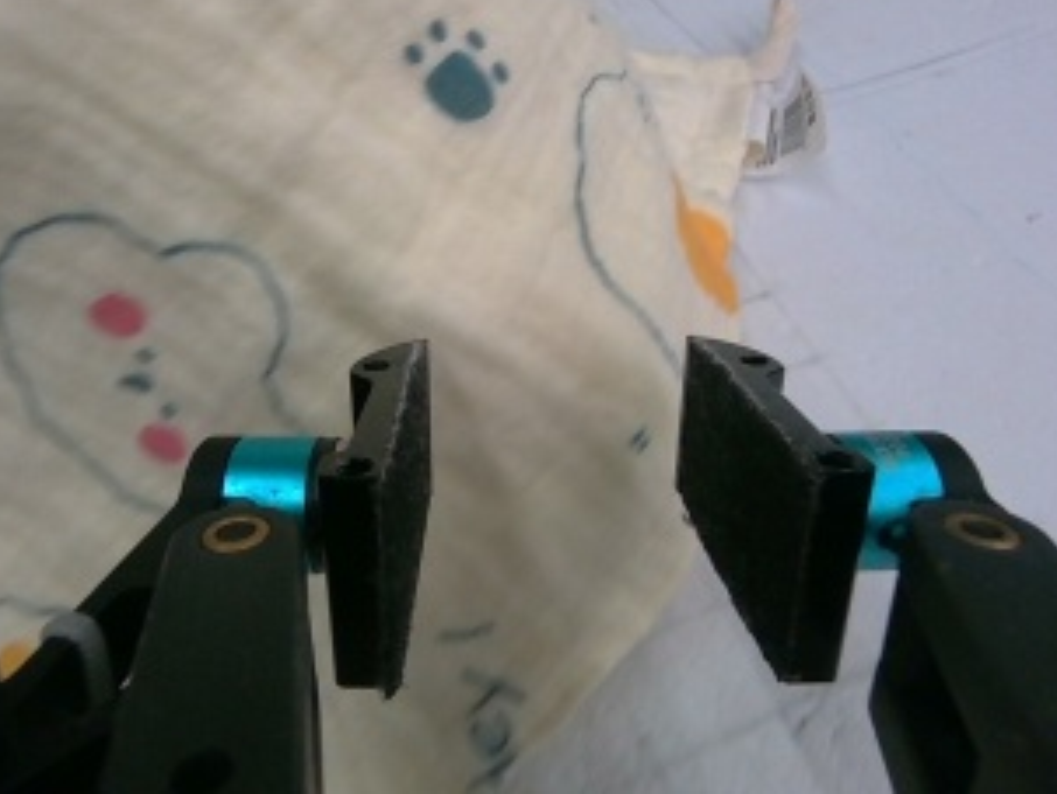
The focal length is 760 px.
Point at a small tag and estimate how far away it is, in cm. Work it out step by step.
Pixel: (785, 124)
Edges: (750, 120), (824, 120)
Size in the image = 824 - 750 = 74 px
Real size ≈ 2.0 cm
Depth = focal length × real size / size in the image = 760 × 2.0 / 74 = 20.5 cm
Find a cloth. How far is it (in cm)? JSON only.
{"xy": [253, 166], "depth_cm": 14.9}
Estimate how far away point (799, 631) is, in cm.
7.4
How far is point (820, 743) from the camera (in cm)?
12.7
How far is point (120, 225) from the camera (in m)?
0.155
